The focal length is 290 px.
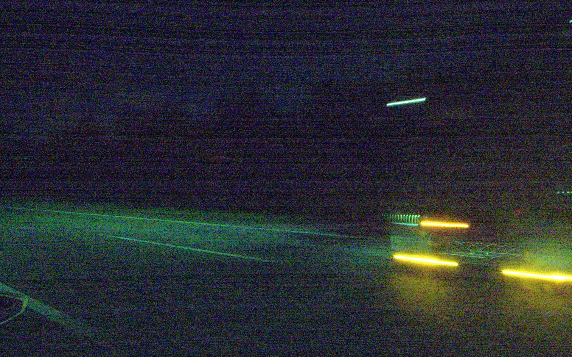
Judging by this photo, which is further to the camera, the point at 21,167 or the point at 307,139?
the point at 21,167

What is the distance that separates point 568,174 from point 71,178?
140ft

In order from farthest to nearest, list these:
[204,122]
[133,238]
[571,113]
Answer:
[204,122] > [133,238] > [571,113]

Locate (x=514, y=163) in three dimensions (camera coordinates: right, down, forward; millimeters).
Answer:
(3542, -302, 4543)

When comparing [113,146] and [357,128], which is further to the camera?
[113,146]

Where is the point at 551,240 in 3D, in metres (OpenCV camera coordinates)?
(4.07, 0.84, 4.49)

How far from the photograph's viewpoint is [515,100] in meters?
4.63

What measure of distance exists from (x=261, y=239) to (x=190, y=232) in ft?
9.46

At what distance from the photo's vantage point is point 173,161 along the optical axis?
31.5 m

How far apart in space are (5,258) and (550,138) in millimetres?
10290

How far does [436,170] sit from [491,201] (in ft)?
3.08

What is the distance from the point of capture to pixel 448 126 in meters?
5.11

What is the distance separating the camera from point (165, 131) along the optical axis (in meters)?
30.4

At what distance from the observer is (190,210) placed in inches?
698

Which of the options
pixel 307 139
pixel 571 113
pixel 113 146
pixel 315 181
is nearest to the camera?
pixel 571 113

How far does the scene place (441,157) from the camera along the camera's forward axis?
5118mm

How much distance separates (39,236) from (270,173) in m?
12.9

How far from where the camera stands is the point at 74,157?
3862 centimetres

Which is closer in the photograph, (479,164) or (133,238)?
(479,164)

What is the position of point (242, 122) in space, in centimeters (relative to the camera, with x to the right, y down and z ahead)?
(-380, -517, 2536)

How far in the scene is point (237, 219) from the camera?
14333 millimetres

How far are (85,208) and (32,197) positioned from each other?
51.4 ft

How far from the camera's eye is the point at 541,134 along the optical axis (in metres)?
4.38
